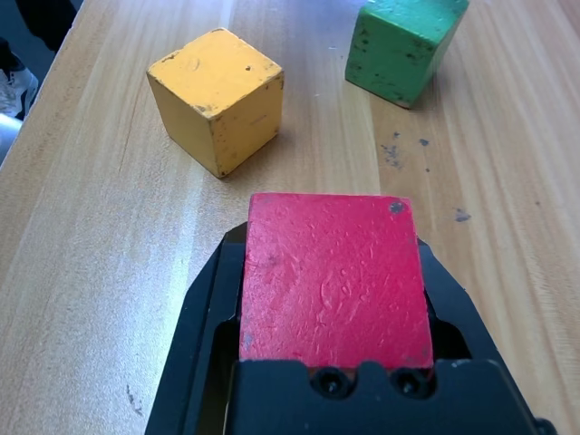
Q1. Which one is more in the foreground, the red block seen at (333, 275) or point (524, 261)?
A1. the red block seen at (333, 275)

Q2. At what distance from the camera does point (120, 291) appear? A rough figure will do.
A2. 14 cm

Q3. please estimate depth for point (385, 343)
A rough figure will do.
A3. 7 cm

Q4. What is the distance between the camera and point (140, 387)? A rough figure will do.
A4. 12 cm

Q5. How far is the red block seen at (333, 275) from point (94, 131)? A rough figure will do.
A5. 15 cm

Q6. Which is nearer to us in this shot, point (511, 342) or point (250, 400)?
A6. point (250, 400)

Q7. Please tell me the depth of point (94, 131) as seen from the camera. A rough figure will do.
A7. 17 cm

